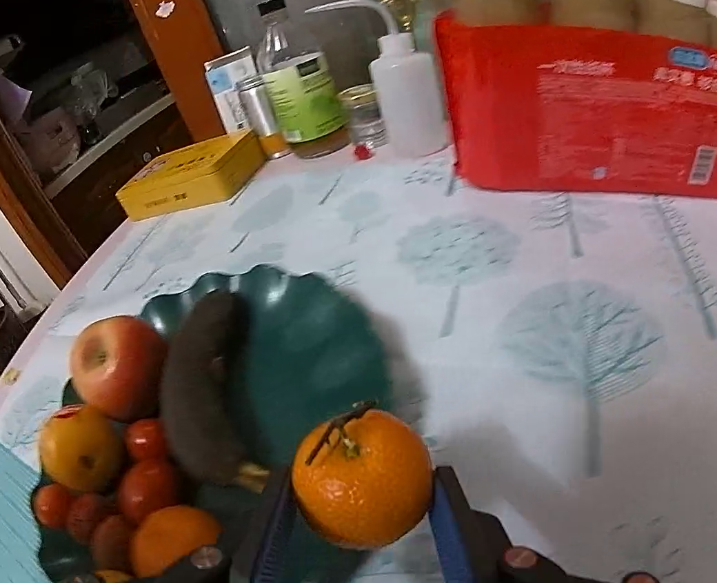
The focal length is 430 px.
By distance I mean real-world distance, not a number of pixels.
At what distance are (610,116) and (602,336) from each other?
17.1 centimetres

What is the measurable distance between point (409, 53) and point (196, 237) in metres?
0.279

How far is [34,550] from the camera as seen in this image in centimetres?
18.2

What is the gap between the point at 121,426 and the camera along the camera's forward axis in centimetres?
22.0

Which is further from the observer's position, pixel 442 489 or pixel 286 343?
pixel 286 343

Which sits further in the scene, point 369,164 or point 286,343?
point 369,164

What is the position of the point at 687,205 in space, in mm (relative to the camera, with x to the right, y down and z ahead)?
(280, -89, 278)

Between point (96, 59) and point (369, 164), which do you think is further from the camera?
point (96, 59)

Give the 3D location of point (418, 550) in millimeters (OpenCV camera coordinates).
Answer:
(26, 107, 151)

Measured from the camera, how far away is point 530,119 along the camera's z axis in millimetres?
275

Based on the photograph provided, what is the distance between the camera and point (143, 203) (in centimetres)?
49.0

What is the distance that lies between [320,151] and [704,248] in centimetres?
40.1

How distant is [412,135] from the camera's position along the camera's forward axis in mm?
408

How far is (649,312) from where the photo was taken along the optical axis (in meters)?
0.211

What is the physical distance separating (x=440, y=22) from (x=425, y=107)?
5.52 inches

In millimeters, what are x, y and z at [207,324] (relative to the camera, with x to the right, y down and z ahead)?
(-91, 18, 244)

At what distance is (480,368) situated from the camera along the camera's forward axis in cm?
21.3

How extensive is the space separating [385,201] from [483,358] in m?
0.190

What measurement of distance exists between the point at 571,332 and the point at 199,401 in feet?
0.671

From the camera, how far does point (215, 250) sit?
1.237 feet

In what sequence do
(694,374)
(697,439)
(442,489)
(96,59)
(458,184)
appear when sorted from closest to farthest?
(442,489) → (697,439) → (694,374) → (458,184) → (96,59)

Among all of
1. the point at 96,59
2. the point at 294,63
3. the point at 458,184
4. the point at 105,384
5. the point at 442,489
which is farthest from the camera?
the point at 96,59

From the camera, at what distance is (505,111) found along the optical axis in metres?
0.276
